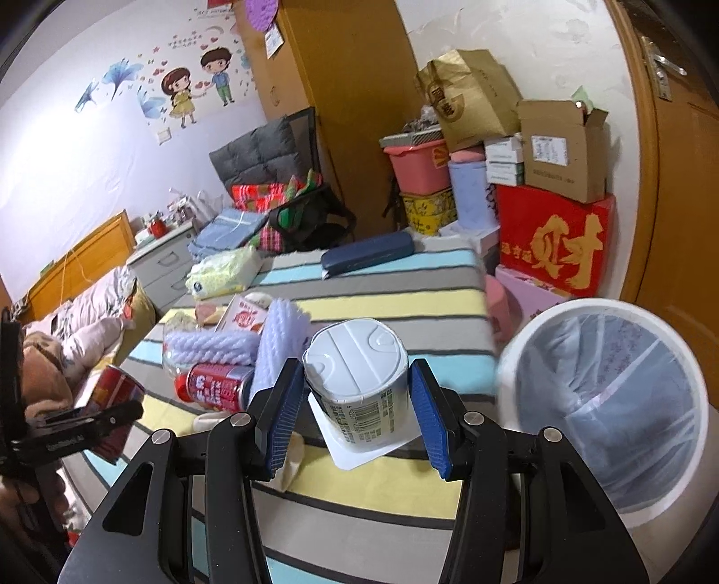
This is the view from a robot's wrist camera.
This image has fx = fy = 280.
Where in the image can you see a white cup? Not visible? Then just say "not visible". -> (360, 382)
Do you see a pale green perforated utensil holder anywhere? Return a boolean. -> False
